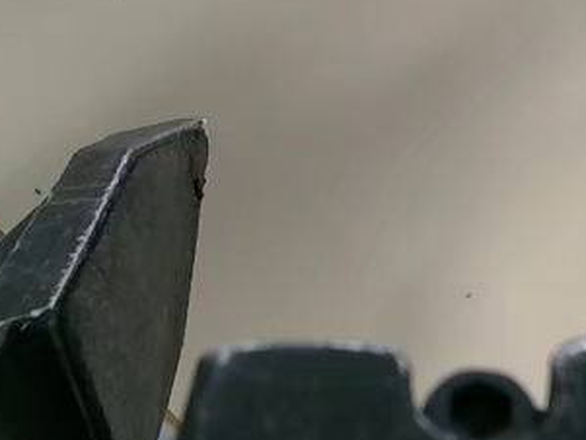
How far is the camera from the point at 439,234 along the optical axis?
0.605 ft

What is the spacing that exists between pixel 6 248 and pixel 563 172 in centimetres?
15.0

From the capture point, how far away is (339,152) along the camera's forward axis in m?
0.198

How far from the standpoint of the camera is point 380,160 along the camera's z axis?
19.5 centimetres

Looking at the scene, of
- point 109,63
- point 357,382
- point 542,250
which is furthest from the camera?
point 109,63

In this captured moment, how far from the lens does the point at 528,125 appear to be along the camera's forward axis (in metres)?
0.195

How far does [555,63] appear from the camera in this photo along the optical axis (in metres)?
0.202

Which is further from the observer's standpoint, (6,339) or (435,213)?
(435,213)

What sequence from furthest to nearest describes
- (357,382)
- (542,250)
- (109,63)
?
(109,63), (542,250), (357,382)

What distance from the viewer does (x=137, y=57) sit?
0.219 m

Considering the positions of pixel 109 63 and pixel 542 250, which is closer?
pixel 542 250

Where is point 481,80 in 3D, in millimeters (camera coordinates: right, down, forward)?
(51, -38, 202)

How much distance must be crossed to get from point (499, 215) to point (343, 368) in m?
0.136

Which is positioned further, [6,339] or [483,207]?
[483,207]

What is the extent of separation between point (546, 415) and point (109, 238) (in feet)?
0.129

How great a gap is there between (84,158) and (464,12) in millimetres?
158

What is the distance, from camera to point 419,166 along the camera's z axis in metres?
0.193

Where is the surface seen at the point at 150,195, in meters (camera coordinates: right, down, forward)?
(-0.014, -0.003, 0.082)

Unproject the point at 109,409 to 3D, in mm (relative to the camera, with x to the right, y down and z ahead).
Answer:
(-15, 16, 68)

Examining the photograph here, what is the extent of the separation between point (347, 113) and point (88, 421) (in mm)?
146

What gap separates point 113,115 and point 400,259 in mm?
88

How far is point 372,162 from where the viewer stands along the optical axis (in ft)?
0.642

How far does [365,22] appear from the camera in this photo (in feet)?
0.705
